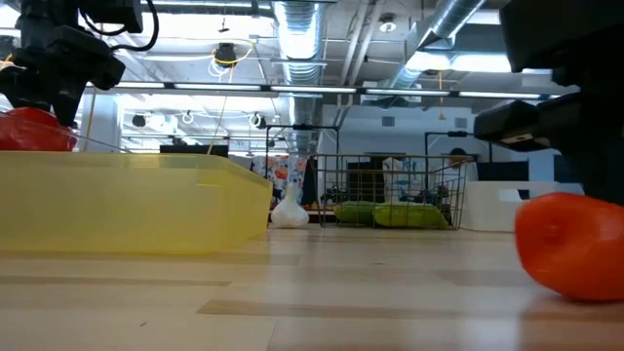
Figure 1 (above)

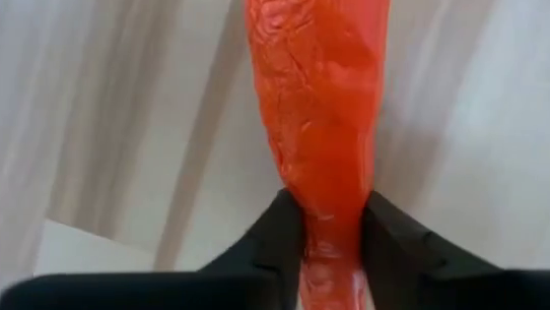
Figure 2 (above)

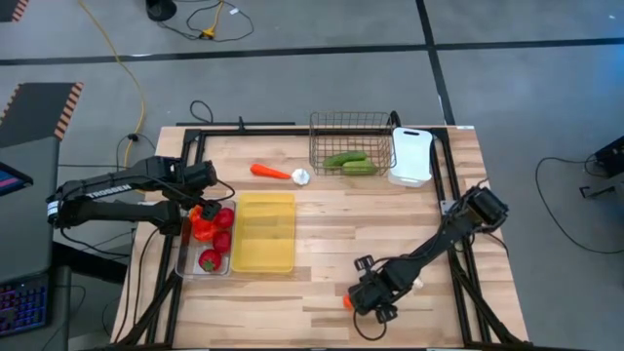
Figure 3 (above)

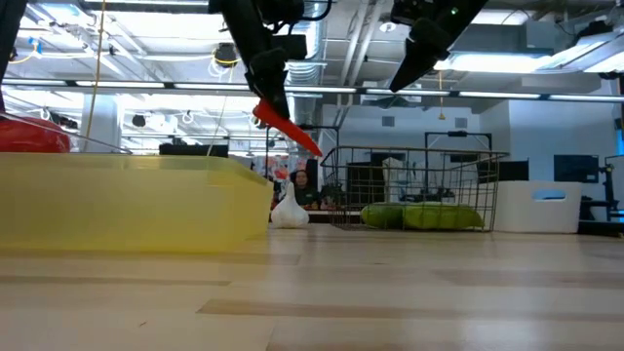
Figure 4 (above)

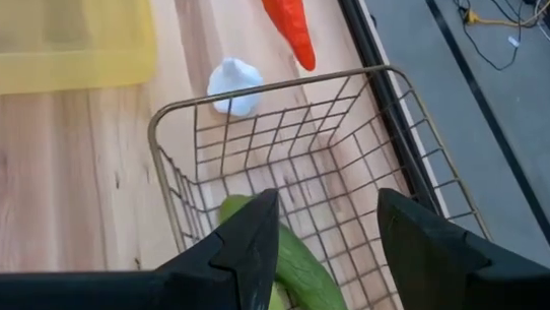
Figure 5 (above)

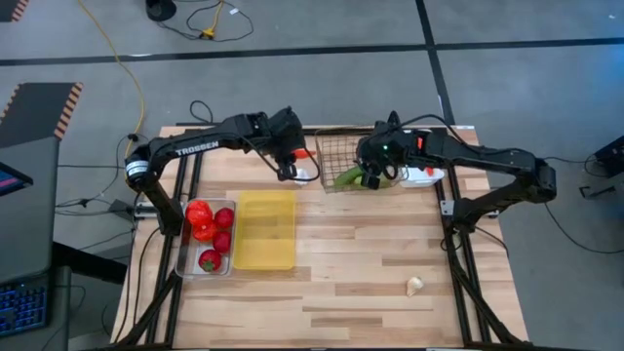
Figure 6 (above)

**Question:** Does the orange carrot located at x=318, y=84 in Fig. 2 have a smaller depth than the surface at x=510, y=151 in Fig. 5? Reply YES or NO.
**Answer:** YES.

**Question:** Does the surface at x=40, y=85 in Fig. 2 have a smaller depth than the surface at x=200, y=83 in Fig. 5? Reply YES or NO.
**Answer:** YES.

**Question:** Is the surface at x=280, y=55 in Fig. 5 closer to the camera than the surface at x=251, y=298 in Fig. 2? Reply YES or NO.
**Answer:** NO.

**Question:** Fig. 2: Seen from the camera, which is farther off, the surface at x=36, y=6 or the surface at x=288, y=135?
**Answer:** The surface at x=36, y=6.

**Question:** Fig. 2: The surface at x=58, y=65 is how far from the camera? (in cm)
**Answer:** 11.6 centimetres.

